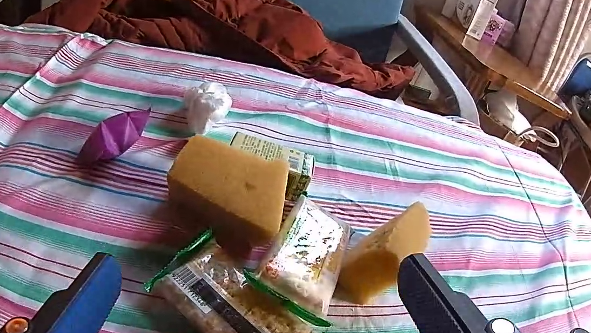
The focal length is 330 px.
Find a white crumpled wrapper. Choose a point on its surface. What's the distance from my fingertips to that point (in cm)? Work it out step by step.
Where the fingertips would meet: at (261, 249), depth ≈ 12.9 cm
White crumpled wrapper: at (209, 100), depth ≈ 29.6 cm
Forward = object depth - fingertip depth = 29.6 - 12.9 = 16.7 cm
Right of the fingertips ≈ -4.6 cm
Down from the fingertips ≈ -8.8 cm
Straight-line distance = √(forward² + right² + down²) = √(16.7² + (-4.6)² + (-8.8)²) = 19.4 cm
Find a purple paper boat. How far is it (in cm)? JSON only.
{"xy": [114, 136], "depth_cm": 24.0}
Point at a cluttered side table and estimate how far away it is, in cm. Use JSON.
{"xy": [492, 60], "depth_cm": 81.6}
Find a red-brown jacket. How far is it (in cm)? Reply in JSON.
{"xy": [239, 27], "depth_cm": 51.7}
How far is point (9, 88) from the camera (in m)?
0.299
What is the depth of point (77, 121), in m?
0.287
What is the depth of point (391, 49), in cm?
92.0
